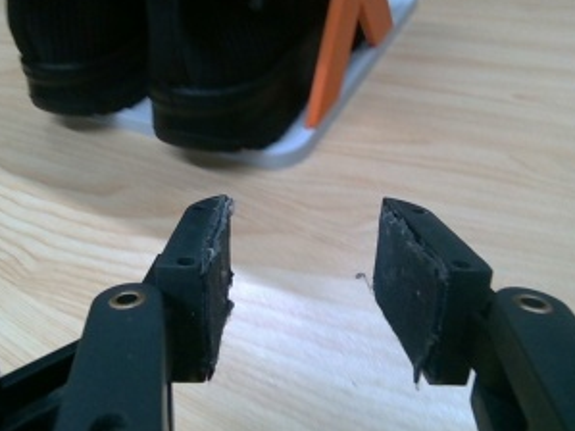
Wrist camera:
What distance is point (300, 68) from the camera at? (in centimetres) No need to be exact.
25 cm.

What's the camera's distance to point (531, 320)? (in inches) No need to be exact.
3 in.

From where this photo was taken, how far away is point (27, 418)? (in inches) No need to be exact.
2 in.

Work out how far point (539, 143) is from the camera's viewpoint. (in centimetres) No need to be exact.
25 cm.

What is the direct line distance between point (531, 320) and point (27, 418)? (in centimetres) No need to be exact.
8 cm.

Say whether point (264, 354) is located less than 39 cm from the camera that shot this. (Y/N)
Y.

